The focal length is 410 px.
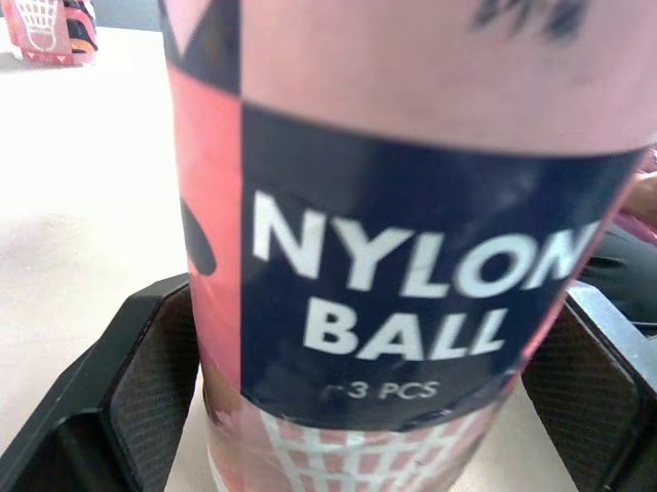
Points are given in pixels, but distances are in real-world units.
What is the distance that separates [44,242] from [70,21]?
0.334 metres

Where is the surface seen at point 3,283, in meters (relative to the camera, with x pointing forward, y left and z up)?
(0.144, 0.118, -0.014)

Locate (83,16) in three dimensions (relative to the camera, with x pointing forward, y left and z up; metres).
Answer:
(0.391, 0.242, 0.226)

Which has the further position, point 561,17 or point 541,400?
point 541,400

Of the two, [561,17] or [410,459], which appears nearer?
[561,17]

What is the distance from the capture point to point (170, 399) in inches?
2.74

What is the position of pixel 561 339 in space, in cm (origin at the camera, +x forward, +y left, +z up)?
(6.9, -4.0, -1.6)

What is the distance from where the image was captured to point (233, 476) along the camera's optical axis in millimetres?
75

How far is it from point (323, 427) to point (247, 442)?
0.051 ft

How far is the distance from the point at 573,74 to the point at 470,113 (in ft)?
0.042

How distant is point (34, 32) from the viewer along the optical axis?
1.226 ft

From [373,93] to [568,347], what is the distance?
55 millimetres

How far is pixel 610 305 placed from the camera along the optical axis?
6.7 centimetres

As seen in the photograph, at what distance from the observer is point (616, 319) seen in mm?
64

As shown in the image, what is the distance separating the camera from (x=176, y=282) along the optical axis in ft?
0.245

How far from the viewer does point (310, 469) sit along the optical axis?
0.062 m

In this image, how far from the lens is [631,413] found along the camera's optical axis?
56 mm

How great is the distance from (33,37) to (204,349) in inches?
18.05

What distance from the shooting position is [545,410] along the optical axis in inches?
2.97

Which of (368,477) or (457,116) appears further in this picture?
(368,477)
